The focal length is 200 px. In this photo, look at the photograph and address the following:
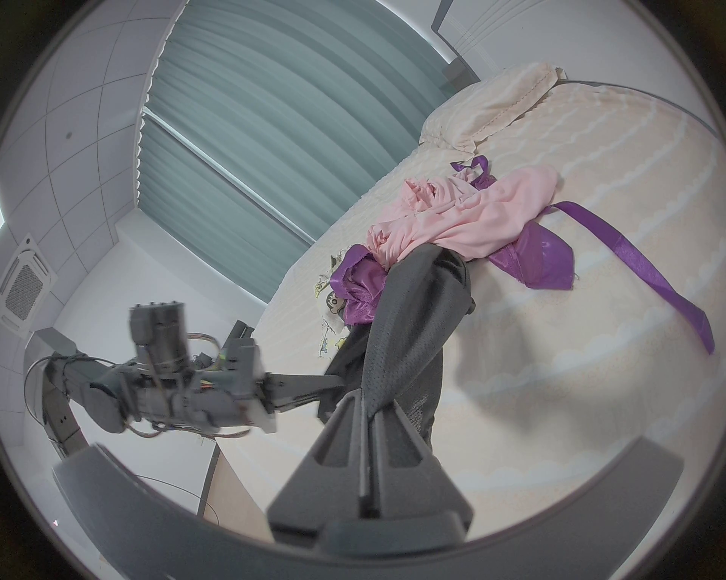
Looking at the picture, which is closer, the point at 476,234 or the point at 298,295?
the point at 476,234

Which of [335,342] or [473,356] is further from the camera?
[335,342]

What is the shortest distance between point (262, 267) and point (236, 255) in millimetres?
384

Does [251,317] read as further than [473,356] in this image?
Yes

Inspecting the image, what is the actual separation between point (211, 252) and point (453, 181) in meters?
2.94

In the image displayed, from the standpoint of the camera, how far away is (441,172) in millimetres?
451

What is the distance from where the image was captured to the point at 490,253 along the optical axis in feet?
0.68

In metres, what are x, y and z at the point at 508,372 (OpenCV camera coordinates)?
(0.123, 0.070, 0.135)

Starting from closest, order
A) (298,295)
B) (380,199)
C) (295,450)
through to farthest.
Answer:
(295,450) < (380,199) < (298,295)

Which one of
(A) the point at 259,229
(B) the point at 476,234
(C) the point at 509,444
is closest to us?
(C) the point at 509,444

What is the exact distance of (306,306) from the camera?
2.231 feet

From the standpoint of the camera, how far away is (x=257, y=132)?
3.804 feet

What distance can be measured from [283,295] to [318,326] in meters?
0.79

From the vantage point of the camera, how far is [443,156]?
48.5 centimetres

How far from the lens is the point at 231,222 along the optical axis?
72.37 inches

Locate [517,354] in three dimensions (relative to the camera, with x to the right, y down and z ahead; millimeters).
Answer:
(133, 56, 137)

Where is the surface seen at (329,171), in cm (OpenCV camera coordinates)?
(-25.9, -92.2, 137.7)

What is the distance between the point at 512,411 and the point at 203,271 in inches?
128.70

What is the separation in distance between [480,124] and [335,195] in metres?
1.33

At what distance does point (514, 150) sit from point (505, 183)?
0.560ft

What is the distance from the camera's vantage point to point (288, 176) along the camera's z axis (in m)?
1.44

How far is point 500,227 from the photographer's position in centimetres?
19.5

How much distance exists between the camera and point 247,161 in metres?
1.34
